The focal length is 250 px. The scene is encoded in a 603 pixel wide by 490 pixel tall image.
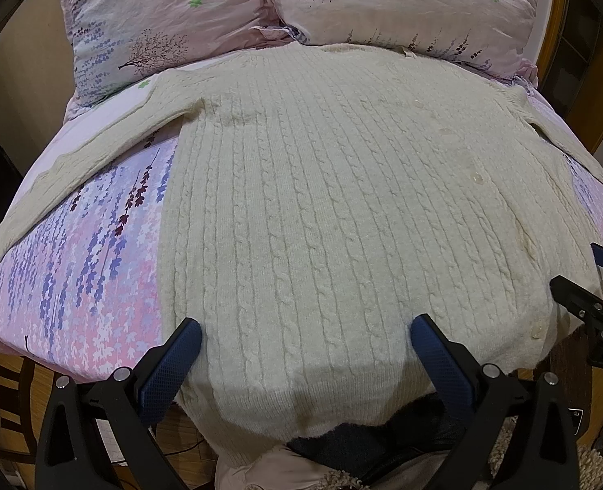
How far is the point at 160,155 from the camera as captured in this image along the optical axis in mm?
185

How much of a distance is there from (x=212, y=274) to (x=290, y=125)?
0.13m

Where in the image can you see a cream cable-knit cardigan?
(307, 210)

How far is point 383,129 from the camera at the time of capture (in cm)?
17.5

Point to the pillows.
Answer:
(164, 27)

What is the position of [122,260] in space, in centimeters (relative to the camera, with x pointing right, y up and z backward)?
(-11.6, -1.0, -13.3)

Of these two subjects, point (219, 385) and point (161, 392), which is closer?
point (161, 392)

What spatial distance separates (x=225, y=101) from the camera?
20.2cm

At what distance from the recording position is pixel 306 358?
99mm

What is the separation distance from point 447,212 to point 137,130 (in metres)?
0.27

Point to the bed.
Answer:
(83, 268)

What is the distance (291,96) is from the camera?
0.679ft

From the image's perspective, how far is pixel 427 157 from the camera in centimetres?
15.8

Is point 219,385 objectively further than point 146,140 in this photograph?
No

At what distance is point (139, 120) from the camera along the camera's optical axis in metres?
0.21

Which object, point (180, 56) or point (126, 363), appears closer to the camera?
point (126, 363)

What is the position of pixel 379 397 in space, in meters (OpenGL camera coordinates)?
(0.035, -0.069, -0.095)

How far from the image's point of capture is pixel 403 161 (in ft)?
0.51

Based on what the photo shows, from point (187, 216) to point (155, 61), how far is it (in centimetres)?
37.8

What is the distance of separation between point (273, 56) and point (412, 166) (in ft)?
0.90
